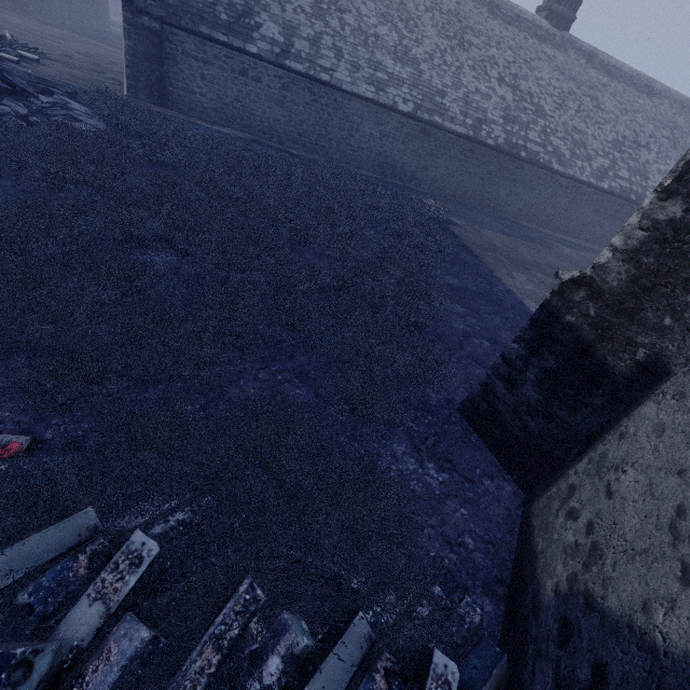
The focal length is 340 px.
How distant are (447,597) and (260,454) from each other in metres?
1.92

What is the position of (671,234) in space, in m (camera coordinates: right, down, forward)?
(2.70, -0.92, 2.86)

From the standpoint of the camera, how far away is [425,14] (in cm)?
1683

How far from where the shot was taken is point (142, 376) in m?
3.72

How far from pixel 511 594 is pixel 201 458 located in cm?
296

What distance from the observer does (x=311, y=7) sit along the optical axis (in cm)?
1484

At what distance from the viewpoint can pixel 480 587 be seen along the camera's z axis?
3.09 m

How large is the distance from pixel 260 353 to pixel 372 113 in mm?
15624

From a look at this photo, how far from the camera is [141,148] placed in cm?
873

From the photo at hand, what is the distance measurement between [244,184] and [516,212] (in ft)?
55.5

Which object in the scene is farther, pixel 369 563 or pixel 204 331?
pixel 204 331

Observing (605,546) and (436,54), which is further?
(436,54)

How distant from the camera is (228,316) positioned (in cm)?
450

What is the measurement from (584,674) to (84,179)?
8961mm

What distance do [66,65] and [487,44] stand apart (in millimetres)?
20134

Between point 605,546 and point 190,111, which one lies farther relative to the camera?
point 190,111

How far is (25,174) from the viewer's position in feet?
21.0

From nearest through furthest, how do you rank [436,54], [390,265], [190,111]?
1. [390,265]
2. [190,111]
3. [436,54]

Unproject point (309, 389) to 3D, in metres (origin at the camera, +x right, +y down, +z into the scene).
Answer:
(-0.44, 0.56, 4.34)

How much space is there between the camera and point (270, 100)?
1497 cm

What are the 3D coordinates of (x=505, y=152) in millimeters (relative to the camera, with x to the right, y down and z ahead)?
(8063, -9692, 17375)

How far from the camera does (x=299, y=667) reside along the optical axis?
2.11 meters

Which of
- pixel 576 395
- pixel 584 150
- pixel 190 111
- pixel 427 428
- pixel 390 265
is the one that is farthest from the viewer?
pixel 584 150
